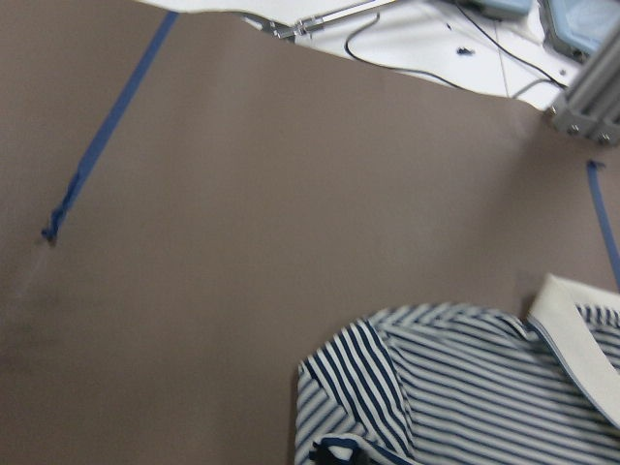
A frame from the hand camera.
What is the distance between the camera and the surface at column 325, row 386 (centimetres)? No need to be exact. 25 cm
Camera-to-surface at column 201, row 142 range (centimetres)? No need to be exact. 33 cm
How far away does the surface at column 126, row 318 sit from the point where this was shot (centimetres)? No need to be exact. 25 cm
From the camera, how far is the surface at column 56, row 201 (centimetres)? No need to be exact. 29 cm
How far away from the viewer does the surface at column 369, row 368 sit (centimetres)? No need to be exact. 26 cm
